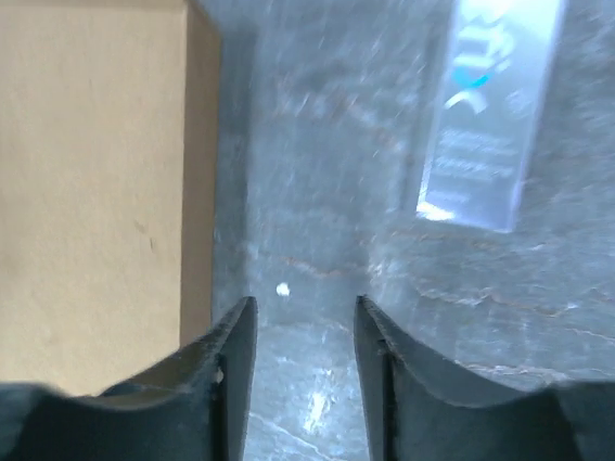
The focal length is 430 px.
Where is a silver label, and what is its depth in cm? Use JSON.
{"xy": [503, 37], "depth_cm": 17.6}
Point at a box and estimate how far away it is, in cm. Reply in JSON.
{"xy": [93, 89], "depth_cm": 17.2}
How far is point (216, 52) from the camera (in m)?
0.208
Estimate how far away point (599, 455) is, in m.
0.034
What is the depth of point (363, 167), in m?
0.223
